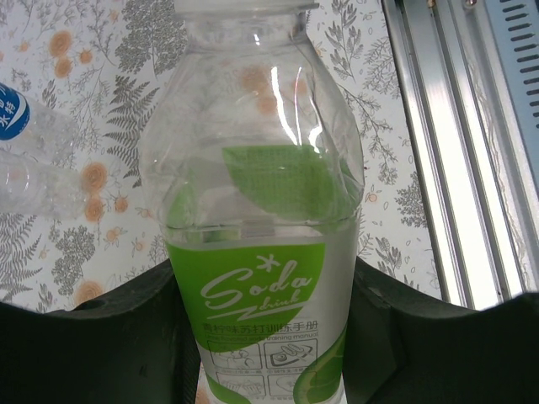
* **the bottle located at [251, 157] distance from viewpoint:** 7.5 cm.
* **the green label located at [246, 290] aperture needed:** 3.5 cm.
